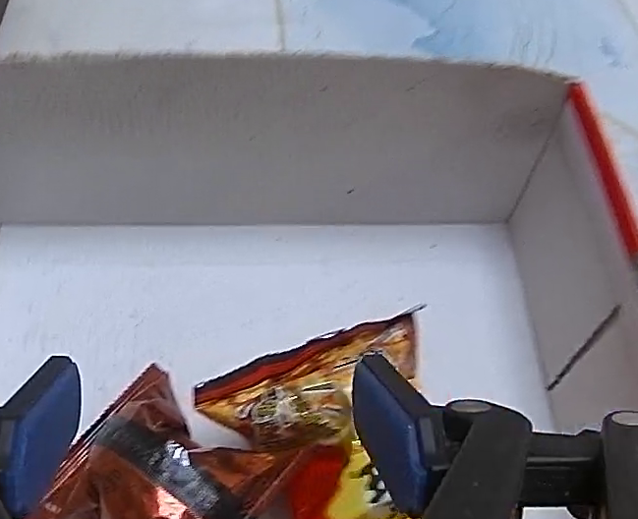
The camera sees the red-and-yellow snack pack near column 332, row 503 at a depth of 24.9cm.
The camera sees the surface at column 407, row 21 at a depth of 49.4cm.
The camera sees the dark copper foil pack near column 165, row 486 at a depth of 23.8cm.
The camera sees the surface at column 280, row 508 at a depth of 27.4cm.
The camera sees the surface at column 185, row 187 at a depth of 34.8cm.
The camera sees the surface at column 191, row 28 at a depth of 46.1cm.
